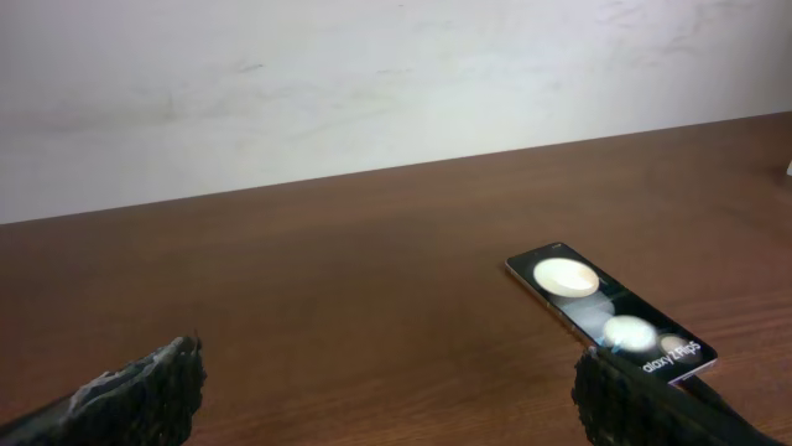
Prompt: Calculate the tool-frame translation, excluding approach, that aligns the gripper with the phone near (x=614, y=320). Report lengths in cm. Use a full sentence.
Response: The sideways and vertical offset from the gripper's axis to the phone near (x=614, y=320) is 17.4 cm right and 13.7 cm down.

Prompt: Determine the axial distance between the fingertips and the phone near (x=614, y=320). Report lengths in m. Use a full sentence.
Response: Moving straight along its axis, the tool tip reaches the level of the phone near (x=614, y=320) after 0.182 m.

